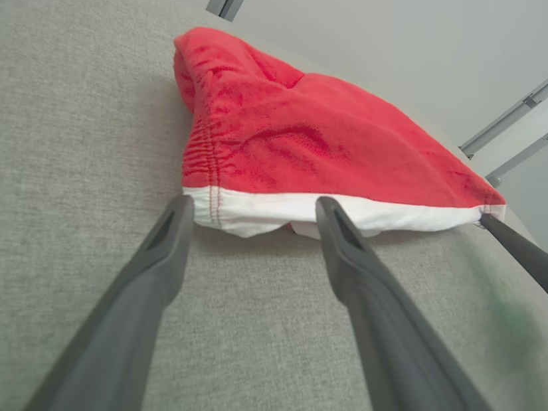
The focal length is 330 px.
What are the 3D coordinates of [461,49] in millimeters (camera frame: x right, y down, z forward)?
(508, -421, 853)

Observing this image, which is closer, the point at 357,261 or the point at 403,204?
the point at 357,261

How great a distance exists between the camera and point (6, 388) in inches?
3.78

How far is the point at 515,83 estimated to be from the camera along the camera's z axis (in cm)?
99.6

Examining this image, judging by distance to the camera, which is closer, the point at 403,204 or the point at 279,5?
the point at 403,204

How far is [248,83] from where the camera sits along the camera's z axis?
160mm

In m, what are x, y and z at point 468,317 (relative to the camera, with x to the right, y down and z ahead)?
(0.153, 0.088, 0.262)

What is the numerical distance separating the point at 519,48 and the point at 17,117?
1170mm

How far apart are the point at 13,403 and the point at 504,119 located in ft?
4.516

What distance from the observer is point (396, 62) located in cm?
84.4

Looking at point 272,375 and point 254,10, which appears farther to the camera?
point 254,10

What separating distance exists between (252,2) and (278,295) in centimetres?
65.8

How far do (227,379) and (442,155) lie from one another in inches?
10.06

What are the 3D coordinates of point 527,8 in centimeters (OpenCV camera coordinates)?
(65.1, -50.2, 78.9)

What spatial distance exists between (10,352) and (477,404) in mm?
126

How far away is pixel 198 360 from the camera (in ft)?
0.435

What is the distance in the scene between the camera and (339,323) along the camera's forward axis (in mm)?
182

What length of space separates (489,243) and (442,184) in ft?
0.577

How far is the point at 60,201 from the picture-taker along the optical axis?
130 mm

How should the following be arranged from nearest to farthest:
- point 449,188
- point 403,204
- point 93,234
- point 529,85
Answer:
point 93,234
point 403,204
point 449,188
point 529,85

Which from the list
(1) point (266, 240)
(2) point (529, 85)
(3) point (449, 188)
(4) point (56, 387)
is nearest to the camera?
(4) point (56, 387)

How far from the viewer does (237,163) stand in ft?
0.485

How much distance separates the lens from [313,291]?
7.19 inches
